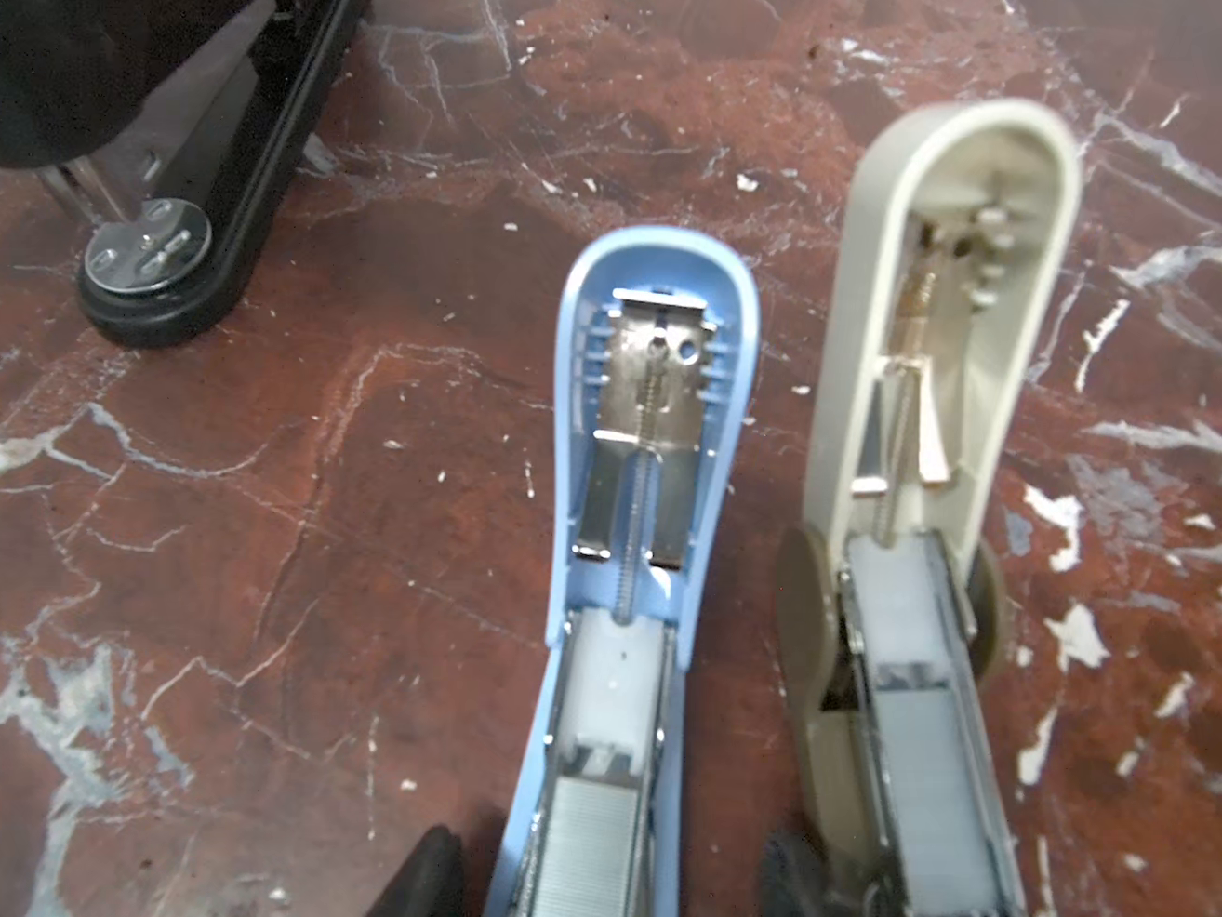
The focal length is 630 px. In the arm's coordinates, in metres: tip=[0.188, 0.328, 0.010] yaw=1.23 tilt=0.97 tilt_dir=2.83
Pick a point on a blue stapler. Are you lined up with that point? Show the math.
Blue stapler: pixel (653, 477)
Where the gripper would land, going straight down: (597, 859)
Error right in the picture: about 0.010 m
Error up in the picture: about 0.048 m
Picture right, in the arm's axes = (cos(yaw), sin(yaw)) = (cos(1.23), sin(1.23)) = (0.334, 0.942)
Picture up, in the arm's axes = (-sin(yaw), cos(yaw)) = (-0.942, 0.334)
Move = error right * picture right + error up * picture up = 0.010 * (0.334, 0.942) + 0.048 * (-0.942, 0.334) = (-0.042, 0.025) m
Goal = tip + move = (0.188, 0.328) + (-0.042, 0.025) = (0.146, 0.353) m
Distance to move = sqrt((-0.042)^2 + 0.025^2) = 0.049 m
Lined up (within 0.02 m)? 0.049 >= 0.02, so no
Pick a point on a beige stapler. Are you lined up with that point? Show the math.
Beige stapler: pixel (950, 342)
Where the gripper would land, going straight down: (597, 859)
Error right in the picture: about 0.051 m
Error up in the picture: about 0.059 m
Picture right, in the arm's axes = (cos(yaw), sin(yaw)) = (cos(1.23), sin(1.23)) = (0.334, 0.942)
Picture up, in the arm's axes = (-sin(yaw), cos(yaw)) = (-0.942, 0.334)
Move = error right * picture right + error up * picture up = 0.051 * (0.334, 0.942) + 0.059 * (-0.942, 0.334) = (-0.039, 0.068) m
Goal = tip + move = (0.188, 0.328) + (-0.039, 0.068) = (0.149, 0.396) m
Distance to move = sqrt((-0.039)^2 + 0.068^2) = 0.078 m
Lined up (within 0.02 m)? 0.078 >= 0.02, so no
